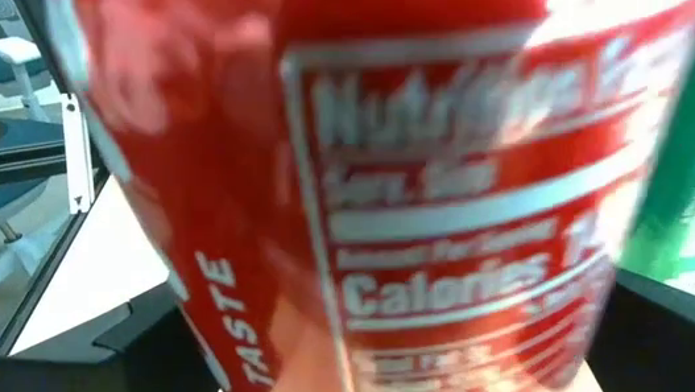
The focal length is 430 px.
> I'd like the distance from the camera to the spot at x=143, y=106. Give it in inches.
1.8 in
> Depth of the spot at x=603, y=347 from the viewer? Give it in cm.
8.4 cm
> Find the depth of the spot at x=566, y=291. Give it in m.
0.059 m
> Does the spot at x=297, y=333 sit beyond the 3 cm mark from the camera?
yes
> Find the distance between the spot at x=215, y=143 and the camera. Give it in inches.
1.7 in
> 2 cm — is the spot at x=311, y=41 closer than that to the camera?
no
